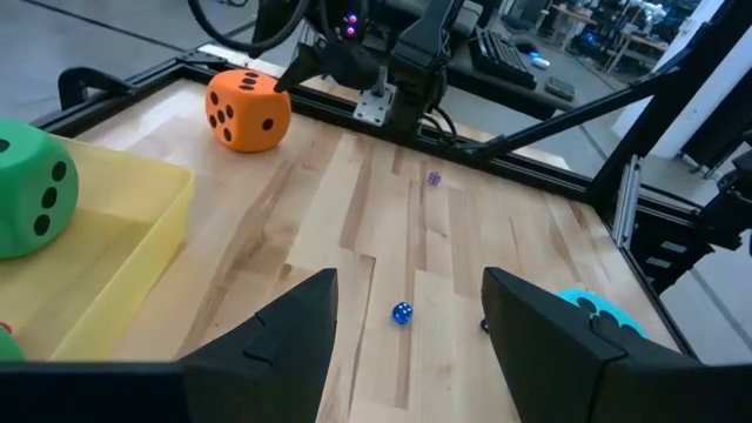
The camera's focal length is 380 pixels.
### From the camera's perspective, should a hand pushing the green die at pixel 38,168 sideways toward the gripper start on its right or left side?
left

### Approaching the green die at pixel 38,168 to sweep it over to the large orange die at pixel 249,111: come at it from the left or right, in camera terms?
left

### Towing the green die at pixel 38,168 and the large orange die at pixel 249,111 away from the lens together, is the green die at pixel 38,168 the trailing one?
yes

